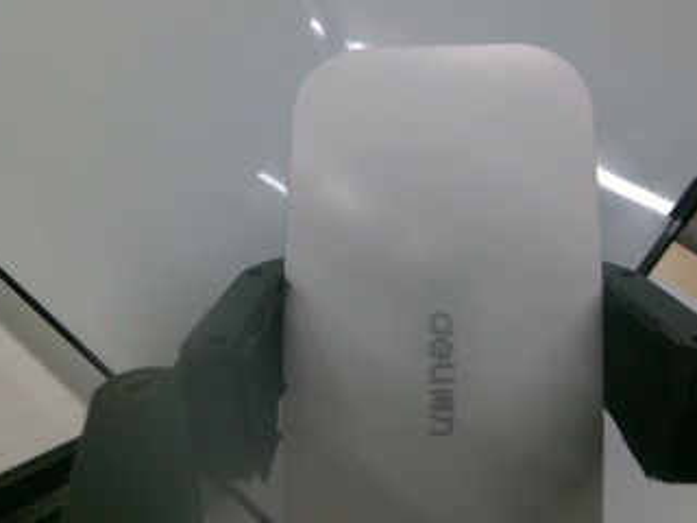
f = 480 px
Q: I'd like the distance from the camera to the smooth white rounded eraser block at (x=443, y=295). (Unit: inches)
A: 3.3 in
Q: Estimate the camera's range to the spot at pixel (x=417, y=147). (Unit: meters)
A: 0.089 m
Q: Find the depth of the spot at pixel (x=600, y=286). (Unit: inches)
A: 3.2 in
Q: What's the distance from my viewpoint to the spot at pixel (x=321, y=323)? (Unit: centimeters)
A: 8.9 cm
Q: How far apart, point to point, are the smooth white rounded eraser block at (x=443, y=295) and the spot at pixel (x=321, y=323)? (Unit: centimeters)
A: 2.3 cm
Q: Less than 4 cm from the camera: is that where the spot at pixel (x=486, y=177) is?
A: no
